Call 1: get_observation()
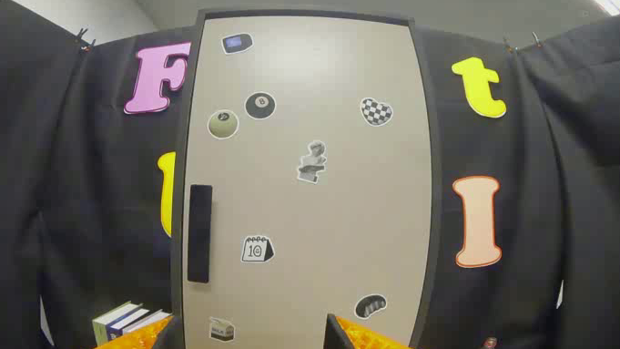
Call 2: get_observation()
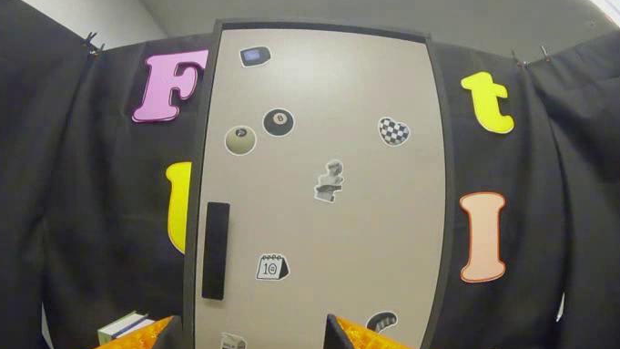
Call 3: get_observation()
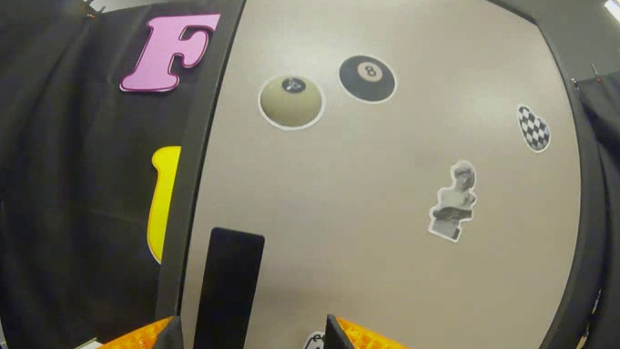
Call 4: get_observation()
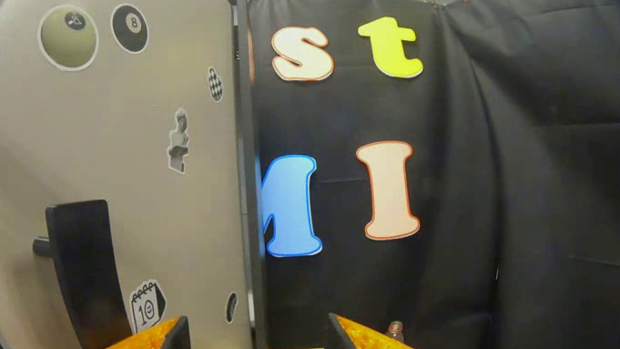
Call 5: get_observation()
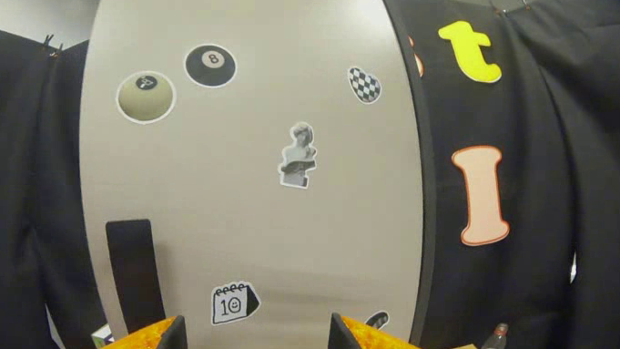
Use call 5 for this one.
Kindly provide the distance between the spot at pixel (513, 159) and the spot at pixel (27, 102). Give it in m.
approx. 1.405 m
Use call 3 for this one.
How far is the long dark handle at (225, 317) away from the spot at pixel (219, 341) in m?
approx. 0.020 m
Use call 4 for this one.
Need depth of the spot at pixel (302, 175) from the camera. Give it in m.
approx. 0.798 m
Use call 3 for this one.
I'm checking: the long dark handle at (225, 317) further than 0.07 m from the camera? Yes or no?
yes
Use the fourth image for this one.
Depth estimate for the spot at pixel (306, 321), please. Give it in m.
approx. 0.765 m
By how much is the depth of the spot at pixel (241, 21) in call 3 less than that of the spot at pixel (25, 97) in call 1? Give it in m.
0.481 m
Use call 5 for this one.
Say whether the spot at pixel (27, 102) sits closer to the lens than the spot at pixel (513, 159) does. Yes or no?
yes
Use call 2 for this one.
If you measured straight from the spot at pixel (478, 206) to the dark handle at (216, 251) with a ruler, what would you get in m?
approx. 0.749 m
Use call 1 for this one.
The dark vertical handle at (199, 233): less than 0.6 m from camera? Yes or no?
yes
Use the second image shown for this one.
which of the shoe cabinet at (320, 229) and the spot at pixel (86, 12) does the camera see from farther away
the spot at pixel (86, 12)
